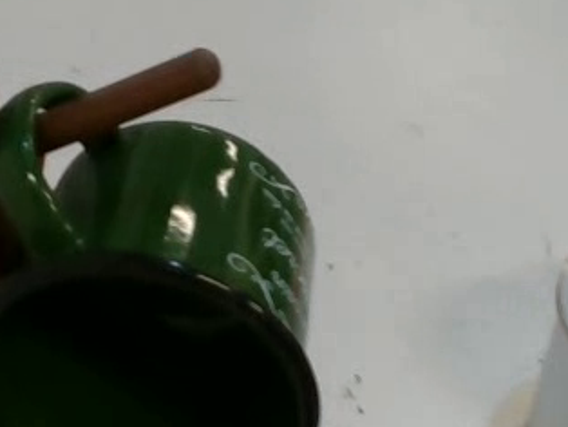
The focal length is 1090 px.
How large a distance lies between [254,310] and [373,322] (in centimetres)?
36.1

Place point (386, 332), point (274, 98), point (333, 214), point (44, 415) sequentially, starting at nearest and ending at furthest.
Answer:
point (44, 415) → point (386, 332) → point (333, 214) → point (274, 98)

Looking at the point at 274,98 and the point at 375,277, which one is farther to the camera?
the point at 274,98

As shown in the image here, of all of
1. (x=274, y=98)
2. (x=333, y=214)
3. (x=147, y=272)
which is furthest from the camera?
(x=274, y=98)

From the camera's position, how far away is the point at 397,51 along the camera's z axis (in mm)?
806

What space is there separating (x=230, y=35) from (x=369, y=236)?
0.236 meters

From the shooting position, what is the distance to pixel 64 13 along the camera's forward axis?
840mm

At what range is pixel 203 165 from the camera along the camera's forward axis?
0.285m

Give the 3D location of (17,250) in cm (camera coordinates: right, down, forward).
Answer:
(-7.2, 1.0, 29.4)

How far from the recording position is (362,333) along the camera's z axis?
0.597 metres

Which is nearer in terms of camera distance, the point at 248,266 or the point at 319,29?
the point at 248,266

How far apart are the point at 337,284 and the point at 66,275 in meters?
0.388

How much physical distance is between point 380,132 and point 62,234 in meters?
0.499

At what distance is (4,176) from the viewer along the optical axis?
10.12 inches

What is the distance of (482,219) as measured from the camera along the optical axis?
67.0 cm

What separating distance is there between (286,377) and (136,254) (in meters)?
0.050

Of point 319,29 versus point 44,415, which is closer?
point 44,415

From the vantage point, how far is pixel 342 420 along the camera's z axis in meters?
0.551

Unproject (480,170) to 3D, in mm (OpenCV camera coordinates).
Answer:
(126, -27, 705)

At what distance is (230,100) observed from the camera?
0.761 meters

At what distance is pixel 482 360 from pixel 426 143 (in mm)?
190

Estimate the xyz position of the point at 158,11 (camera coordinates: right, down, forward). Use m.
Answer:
(-0.095, -0.153, 0.844)

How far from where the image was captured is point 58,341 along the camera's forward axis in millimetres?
306
